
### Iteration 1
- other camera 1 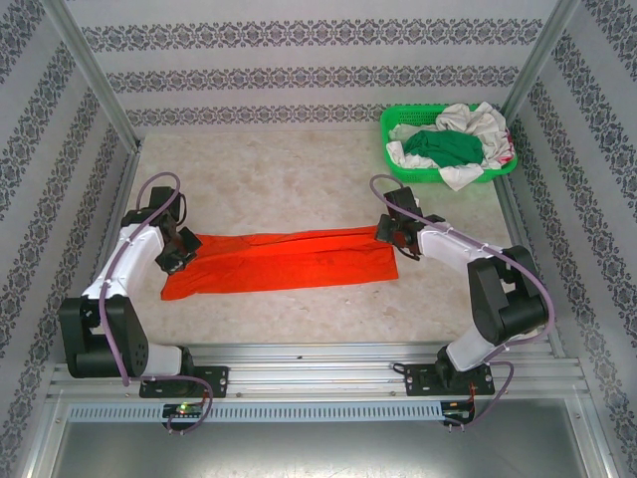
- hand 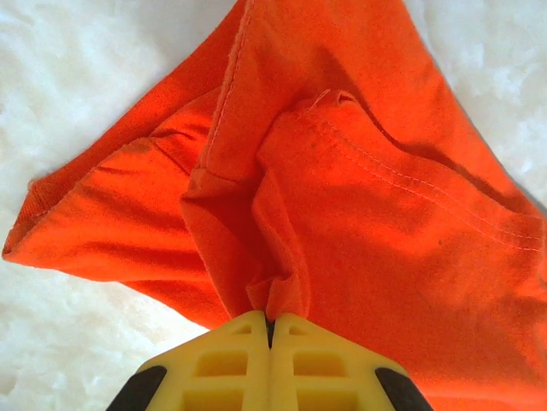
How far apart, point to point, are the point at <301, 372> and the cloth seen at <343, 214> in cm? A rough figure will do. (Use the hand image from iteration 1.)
12 centimetres

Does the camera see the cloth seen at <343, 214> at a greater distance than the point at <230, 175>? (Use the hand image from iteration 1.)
Yep


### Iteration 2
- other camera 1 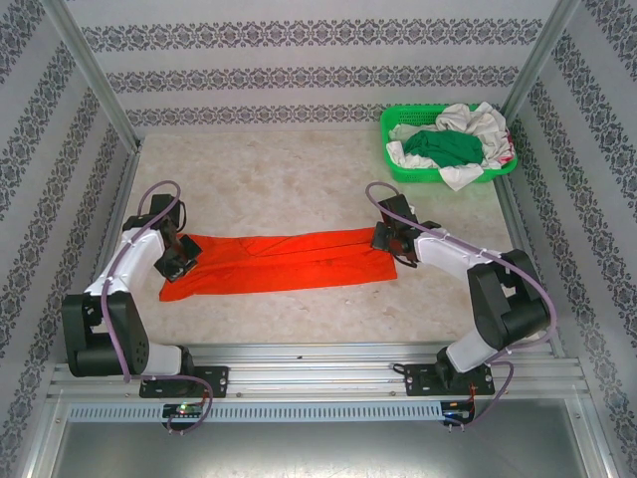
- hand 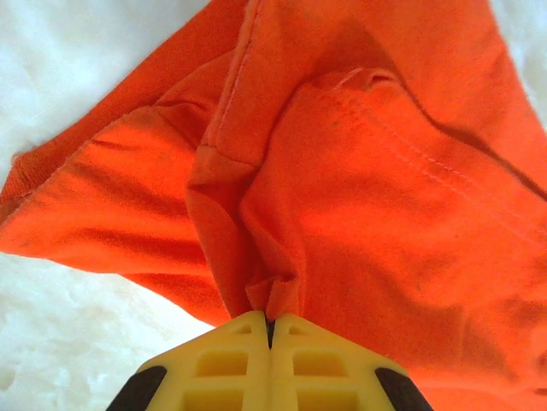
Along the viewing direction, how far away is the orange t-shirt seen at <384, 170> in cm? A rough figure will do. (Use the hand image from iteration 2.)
15 centimetres

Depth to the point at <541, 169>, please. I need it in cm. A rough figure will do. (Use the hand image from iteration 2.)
16 centimetres

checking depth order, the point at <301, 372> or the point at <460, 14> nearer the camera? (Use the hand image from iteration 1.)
The point at <301, 372>

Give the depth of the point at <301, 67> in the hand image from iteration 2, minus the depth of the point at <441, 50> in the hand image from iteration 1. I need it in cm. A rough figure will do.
-3 centimetres

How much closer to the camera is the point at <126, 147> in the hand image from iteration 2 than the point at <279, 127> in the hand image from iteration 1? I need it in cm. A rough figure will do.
3 centimetres

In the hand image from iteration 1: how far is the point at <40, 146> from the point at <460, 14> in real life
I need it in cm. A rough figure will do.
21 centimetres

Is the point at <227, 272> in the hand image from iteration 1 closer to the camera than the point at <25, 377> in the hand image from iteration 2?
Yep

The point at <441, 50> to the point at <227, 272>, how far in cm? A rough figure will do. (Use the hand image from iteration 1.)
15 centimetres

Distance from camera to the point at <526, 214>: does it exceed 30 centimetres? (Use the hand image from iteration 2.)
Nope

